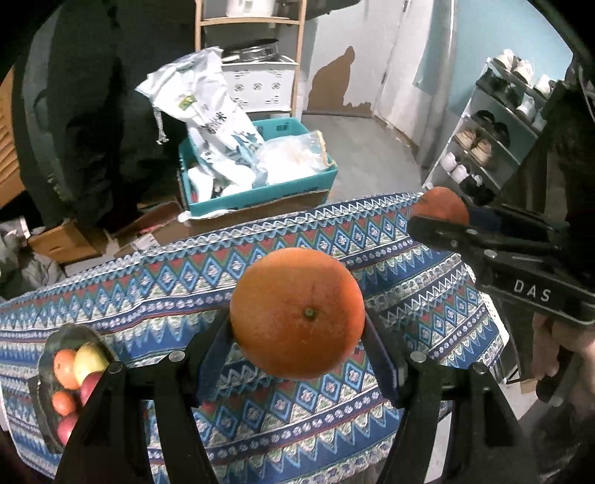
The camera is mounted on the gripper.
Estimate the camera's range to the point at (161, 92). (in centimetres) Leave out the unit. 28.9
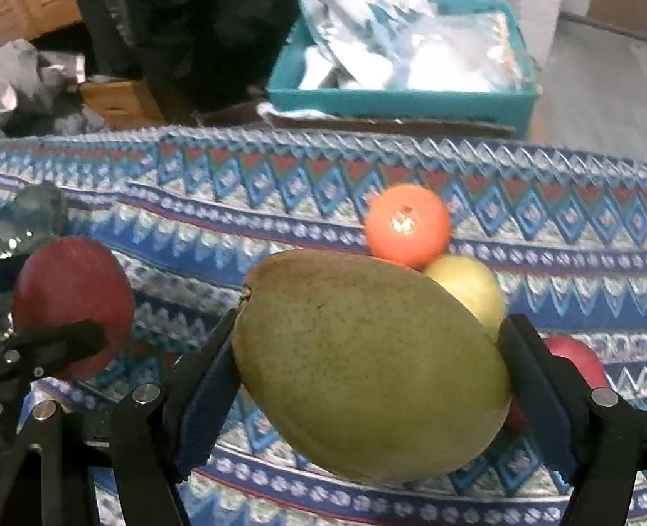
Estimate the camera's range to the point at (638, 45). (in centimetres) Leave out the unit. 93.8
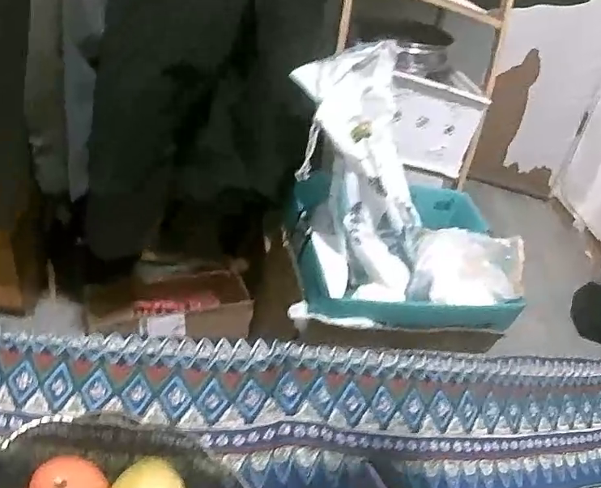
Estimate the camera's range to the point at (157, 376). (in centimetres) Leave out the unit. 43.3
